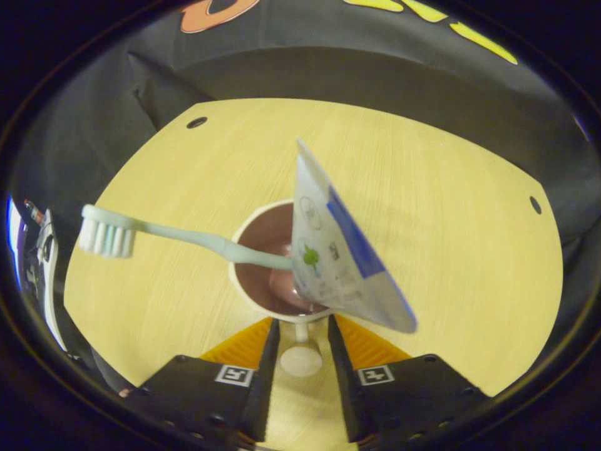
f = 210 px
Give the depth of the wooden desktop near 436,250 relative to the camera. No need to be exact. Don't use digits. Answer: Eighteen centimetres
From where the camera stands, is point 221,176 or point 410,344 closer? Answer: Point 410,344
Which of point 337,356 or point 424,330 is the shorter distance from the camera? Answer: Point 337,356
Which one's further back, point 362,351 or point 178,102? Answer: Point 178,102
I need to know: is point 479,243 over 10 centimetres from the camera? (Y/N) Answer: Y
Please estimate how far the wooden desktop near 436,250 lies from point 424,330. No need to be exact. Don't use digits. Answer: Nine centimetres
